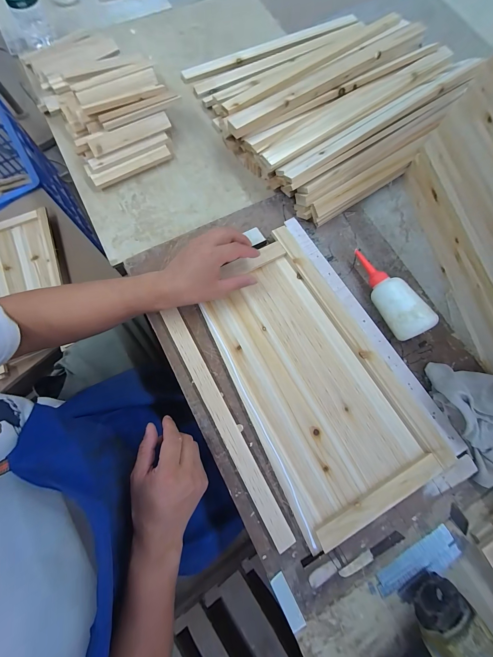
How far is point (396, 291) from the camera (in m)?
0.390
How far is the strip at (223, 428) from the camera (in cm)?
37.7
